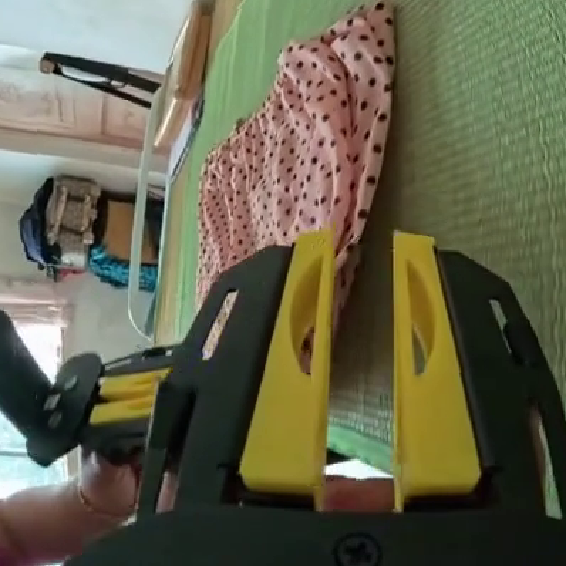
(1) Please tell me the depth of the point at (36, 150) as seen from the camera. (Unit: cm) No need to be exact. Don't use digits.
Solution: Two hundred twenty-one centimetres
(2) Okay, the point at (470, 80) versus the point at (117, 161): which one's closer to the camera?
Solution: The point at (470, 80)
(3) Which one is less deep in the scene, the point at (47, 51) or the point at (357, 377)?
Solution: The point at (357, 377)
(4) What distance separates the point at (66, 161) from the camera? (Unit: cm) No need to be exact. Don't use digits.
Solution: Two hundred thirty-six centimetres
(5) How distant is the point at (357, 377) from the point at (91, 266)? (Unit: cm) No need to be exact. Don't use digits.
Solution: Three hundred three centimetres
